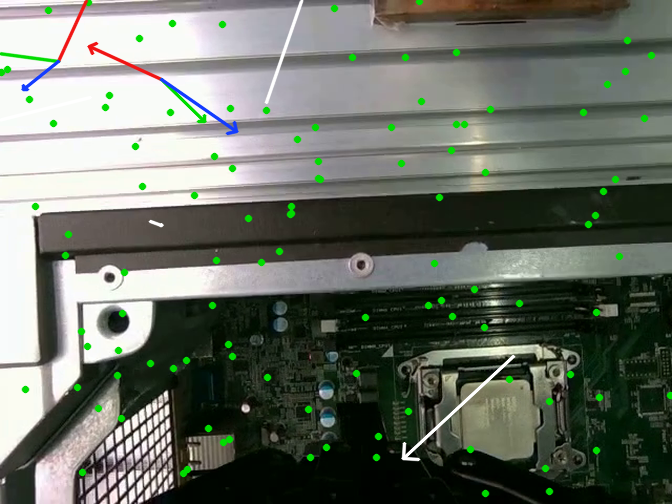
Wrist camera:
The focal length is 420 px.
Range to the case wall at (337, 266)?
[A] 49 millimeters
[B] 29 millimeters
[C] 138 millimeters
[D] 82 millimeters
[D]
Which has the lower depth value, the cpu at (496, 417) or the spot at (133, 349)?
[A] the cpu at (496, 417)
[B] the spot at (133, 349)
[B]
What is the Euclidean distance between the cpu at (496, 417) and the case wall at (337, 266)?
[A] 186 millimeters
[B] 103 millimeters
[A]
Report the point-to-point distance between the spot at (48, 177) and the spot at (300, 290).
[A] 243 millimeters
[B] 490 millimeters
[A]
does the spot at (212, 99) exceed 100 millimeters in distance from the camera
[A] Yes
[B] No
[A]
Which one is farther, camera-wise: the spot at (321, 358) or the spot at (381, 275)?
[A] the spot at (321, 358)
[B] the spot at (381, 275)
[A]
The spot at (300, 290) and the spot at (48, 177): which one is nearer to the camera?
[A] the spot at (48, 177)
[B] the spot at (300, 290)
[B]
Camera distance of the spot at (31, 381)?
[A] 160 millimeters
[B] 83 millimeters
[B]
